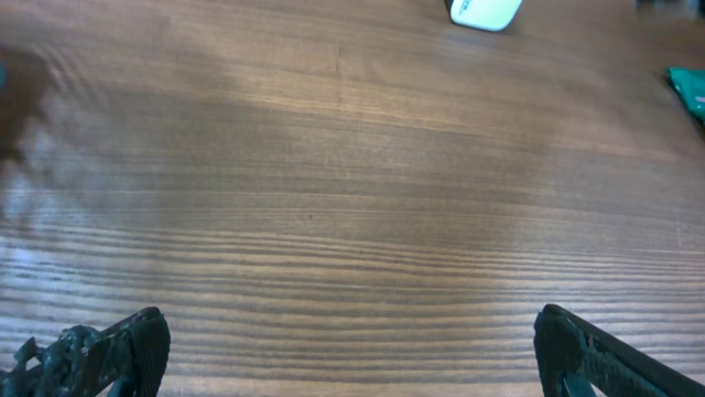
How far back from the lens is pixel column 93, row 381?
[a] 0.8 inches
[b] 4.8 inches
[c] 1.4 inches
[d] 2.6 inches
[d] 2.6 inches
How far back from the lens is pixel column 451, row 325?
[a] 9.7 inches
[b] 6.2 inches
[a] 9.7 inches
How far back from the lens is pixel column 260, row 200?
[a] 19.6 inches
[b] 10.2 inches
[b] 10.2 inches
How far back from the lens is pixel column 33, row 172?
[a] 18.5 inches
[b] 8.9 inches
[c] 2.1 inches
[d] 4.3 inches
[b] 8.9 inches
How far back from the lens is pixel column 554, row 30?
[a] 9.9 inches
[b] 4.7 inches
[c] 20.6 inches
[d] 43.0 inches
[c] 20.6 inches
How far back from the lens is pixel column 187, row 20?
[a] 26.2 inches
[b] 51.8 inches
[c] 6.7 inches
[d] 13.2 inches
[d] 13.2 inches
